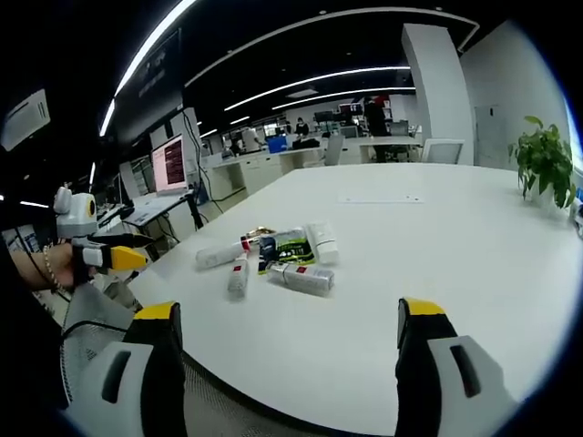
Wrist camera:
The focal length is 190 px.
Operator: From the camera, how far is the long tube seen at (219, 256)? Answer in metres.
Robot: 0.42 metres
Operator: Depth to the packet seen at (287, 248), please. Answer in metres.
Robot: 0.43 metres
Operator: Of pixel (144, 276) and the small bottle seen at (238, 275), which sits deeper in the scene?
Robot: Pixel (144, 276)
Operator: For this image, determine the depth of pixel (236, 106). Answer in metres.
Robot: 4.92 metres
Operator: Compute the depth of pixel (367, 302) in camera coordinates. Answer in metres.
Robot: 0.25 metres
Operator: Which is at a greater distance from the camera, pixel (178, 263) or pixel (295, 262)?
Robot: Pixel (178, 263)
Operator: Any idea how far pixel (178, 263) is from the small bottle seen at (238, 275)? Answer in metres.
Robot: 0.26 metres
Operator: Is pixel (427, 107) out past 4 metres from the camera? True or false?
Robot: False
